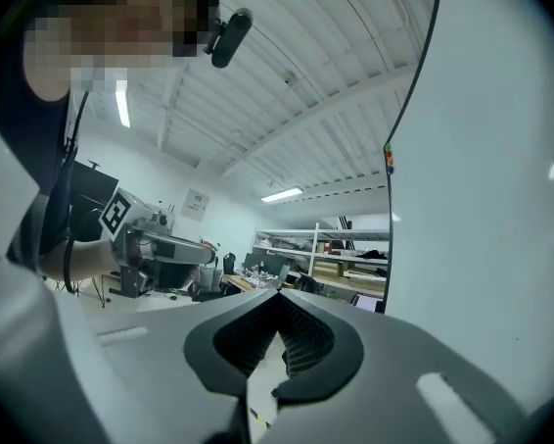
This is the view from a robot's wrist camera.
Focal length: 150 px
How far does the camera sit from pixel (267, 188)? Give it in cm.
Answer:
364.6cm.
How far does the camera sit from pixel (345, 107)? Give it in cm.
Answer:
113.3cm.
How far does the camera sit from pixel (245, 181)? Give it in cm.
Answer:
351.2cm.
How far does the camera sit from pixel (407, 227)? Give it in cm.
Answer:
32.0cm.
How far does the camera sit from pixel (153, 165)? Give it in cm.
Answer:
234.8cm.
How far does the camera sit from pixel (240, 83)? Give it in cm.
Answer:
125.9cm.
